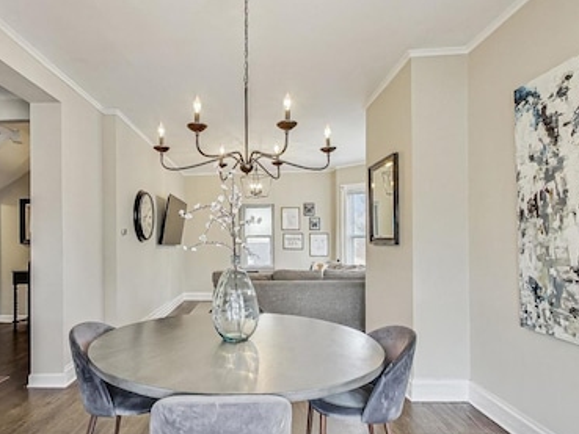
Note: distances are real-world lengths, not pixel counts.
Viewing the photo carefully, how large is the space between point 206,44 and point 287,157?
414cm

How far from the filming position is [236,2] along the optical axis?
248cm

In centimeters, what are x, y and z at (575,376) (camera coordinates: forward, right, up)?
(221, 141, -82)

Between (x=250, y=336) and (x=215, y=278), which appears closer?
(x=250, y=336)

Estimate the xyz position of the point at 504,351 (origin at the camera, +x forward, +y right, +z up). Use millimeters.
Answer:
(2780, 1352, -883)

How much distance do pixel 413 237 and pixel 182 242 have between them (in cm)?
569

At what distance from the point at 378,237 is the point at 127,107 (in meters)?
2.87

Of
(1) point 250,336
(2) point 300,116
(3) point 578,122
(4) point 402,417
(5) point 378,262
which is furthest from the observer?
(2) point 300,116

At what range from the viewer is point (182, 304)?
7.44m

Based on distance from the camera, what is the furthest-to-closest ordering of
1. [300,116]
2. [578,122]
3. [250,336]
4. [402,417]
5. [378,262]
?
[300,116], [378,262], [402,417], [578,122], [250,336]

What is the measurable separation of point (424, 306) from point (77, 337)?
95.2 inches

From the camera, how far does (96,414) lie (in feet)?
5.50

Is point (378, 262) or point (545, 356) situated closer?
point (545, 356)

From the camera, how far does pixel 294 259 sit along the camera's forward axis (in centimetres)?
820

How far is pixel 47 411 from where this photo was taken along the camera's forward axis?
263 centimetres

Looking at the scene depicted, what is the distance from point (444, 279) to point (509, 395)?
854mm

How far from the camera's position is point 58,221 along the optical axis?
10.6ft

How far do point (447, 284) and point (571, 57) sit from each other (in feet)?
5.20

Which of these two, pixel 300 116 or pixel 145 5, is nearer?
pixel 145 5

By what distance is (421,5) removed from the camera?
2702mm

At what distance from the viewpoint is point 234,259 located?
194cm

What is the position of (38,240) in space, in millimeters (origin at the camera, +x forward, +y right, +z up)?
(3201, -2139, -200)

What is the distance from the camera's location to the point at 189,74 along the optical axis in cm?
346
